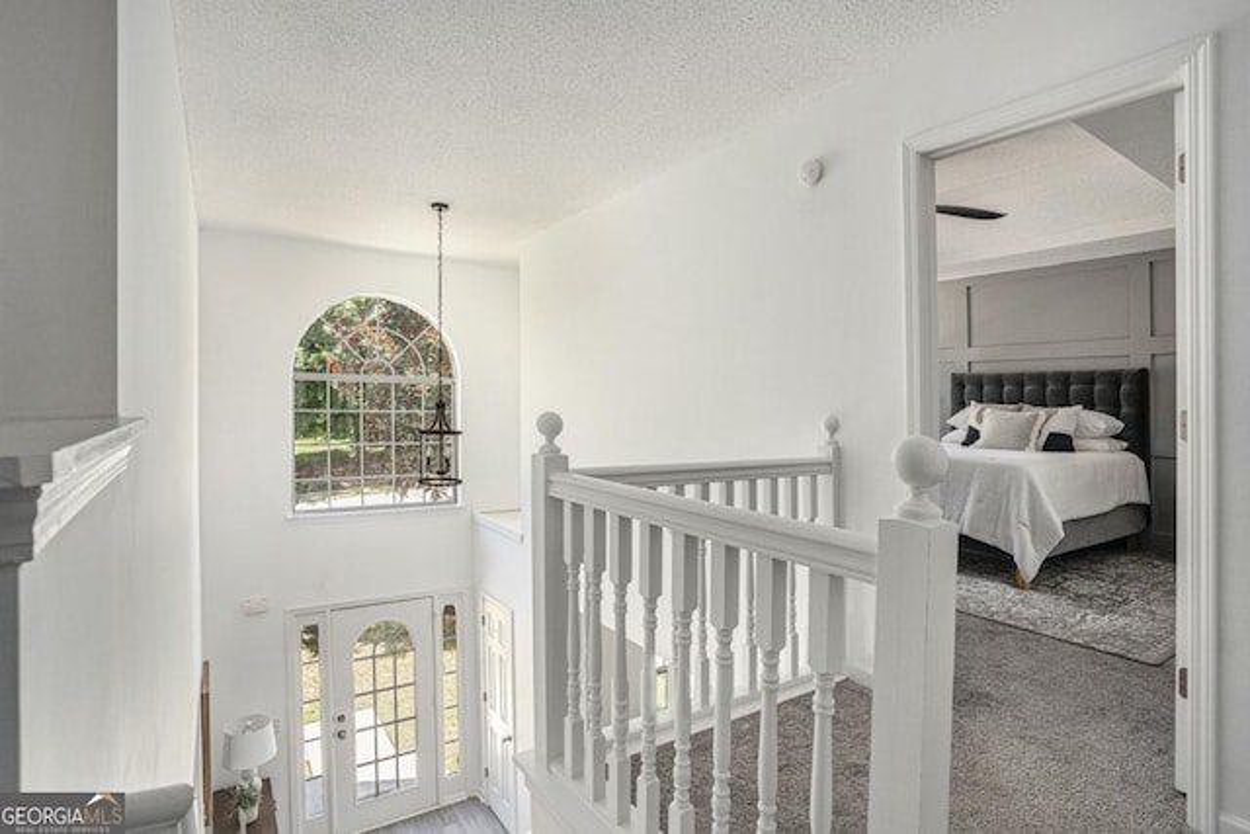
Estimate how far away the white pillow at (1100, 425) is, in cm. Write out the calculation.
Endpoints: (1077, 420), (1124, 427)
True size ≈ 35.0 cm
Size in pixels = √((1124 − 1077)² + (427 − 420)²) = 48 px
Focal length ≈ 680 px
Distance = focal length × true size / size in pixels = 680 × 35.0 / 48 = 495.8 cm
